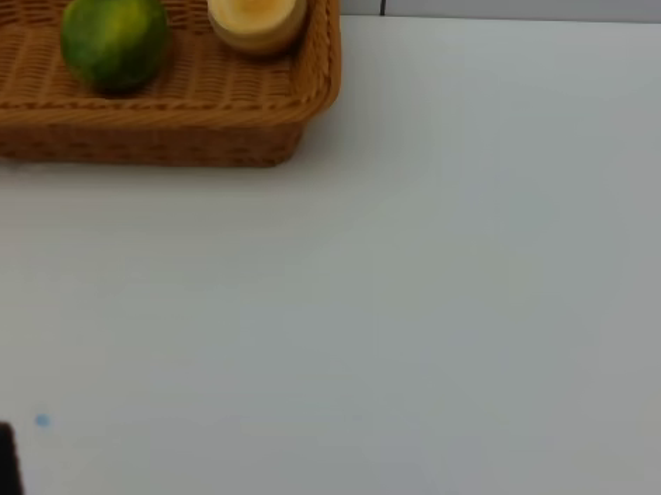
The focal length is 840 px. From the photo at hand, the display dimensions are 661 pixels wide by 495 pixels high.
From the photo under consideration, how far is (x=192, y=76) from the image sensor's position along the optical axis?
1.937ft

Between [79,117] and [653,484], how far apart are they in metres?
0.348

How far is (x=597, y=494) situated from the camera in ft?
1.284

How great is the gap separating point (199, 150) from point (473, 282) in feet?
0.595

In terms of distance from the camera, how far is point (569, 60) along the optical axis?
0.615 metres

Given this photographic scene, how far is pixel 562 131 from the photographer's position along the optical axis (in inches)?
22.20

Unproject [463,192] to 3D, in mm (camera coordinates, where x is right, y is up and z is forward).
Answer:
(82, 34, 523)

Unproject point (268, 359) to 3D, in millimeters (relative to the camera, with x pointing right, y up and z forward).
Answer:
(-32, -58, 438)

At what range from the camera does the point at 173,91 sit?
57.8 cm

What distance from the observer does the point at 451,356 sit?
1.446ft

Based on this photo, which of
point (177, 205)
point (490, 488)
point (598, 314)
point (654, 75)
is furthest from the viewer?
point (654, 75)

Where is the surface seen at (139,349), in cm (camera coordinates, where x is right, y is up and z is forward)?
(-10.0, -5.3, 44.2)

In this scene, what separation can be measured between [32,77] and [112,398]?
27.0 cm

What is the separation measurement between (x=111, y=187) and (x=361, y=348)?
193 millimetres

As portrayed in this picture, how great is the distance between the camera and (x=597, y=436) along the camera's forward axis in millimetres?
411

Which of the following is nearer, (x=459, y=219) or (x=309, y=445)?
(x=309, y=445)

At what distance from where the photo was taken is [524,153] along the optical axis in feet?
1.799

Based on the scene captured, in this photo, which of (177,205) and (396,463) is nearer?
(396,463)

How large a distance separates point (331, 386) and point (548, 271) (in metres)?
0.145

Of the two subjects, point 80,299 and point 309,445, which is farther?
point 80,299

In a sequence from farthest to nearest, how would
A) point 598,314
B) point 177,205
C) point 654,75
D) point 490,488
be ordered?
point 654,75 → point 177,205 → point 598,314 → point 490,488

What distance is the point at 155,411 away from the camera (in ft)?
1.368

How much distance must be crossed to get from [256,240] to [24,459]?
172mm
